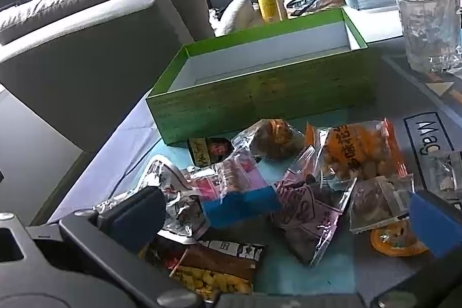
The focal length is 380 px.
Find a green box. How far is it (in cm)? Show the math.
Position in the image: (307, 65)
Edges: (147, 101), (370, 51)
Span in the image = √((370 - 147)² + (101 - 51)²) = 229 px
Physical span ≈ 26.3 cm
Distance from the camera = focal length · physical span / span in the image = 380 · 26.3 / 229 = 43.6 cm
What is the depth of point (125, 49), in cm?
74.5
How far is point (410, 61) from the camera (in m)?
0.472
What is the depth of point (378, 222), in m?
0.240
